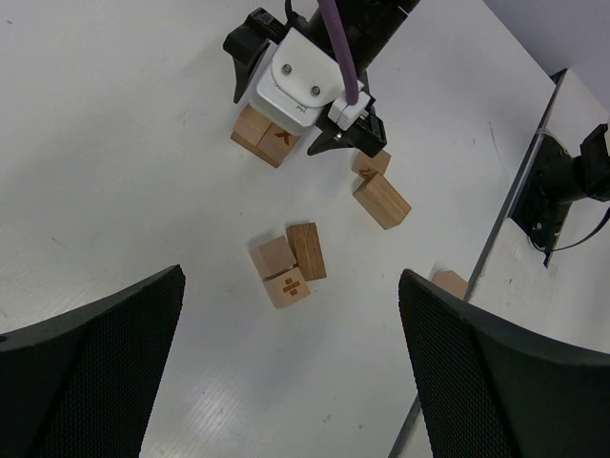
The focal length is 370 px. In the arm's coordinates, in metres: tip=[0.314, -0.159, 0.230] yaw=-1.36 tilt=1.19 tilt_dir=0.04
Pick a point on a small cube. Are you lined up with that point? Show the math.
Small cube: at (287, 288)
Going straight down, the gripper lands at: (208, 310)
Error right in the picture: about 0.069 m
Error up in the picture: about 0.021 m
Picture right, in the arm's axes = (cos(yaw), sin(yaw)) = (cos(-1.36), sin(-1.36)) = (0.209, -0.978)
Picture up, in the arm's axes = (-sin(yaw), cos(yaw)) = (0.978, 0.209)
Move = error right * picture right + error up * picture up = 0.069 * (0.209, -0.978) + 0.021 * (0.978, 0.209) = (0.035, -0.063) m
Goal = tip + move = (0.314, -0.159) + (0.035, -0.063) = (0.349, -0.222) m
Length of the move = sqrt(0.035^2 + (-0.063)^2) = 0.072 m
Lined up (within 0.02 m)? 0.072 >= 0.02, so no
